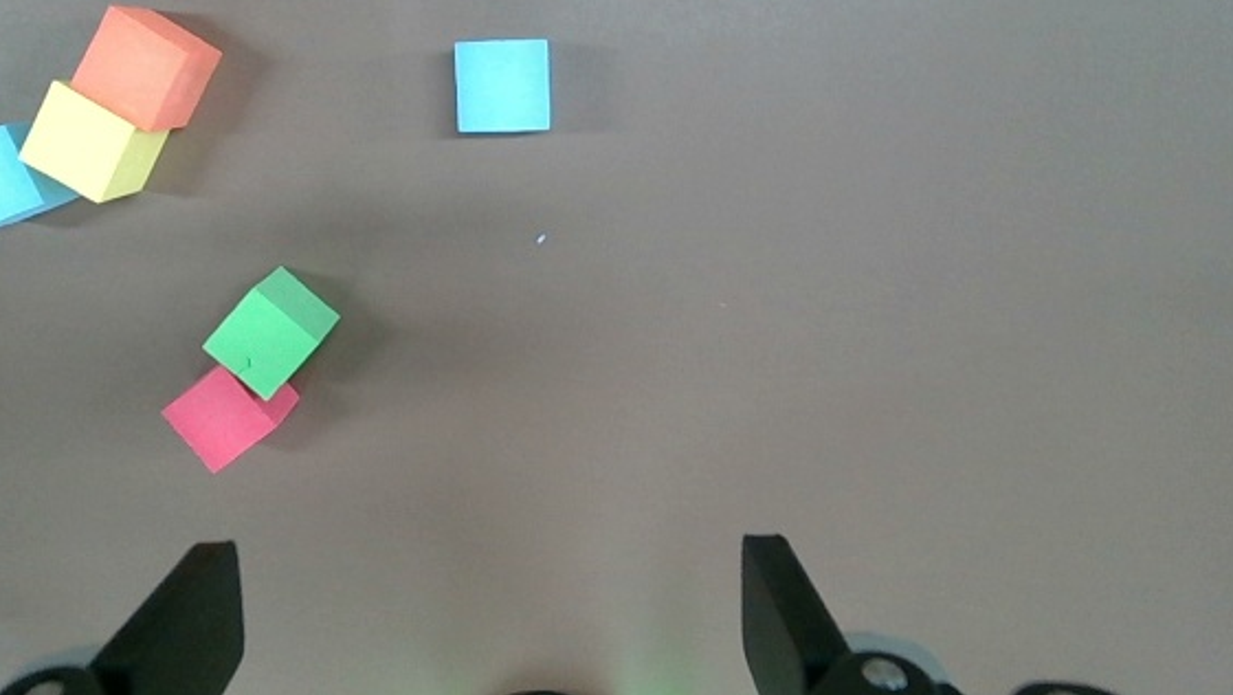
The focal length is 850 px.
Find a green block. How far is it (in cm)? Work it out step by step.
Location: (271, 333)
Endpoints: (234, 375), (308, 290)
Span in the image = sqrt((308 - 234)^2 + (375 - 290)^2) = 113 px
Actual span ≈ 7.9 cm
Depth = focal length * actual span / span in the image = 850 * 7.9 / 113 = 59.4 cm
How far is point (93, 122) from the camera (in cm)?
56.1
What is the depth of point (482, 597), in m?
0.70
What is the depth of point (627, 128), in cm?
61.7
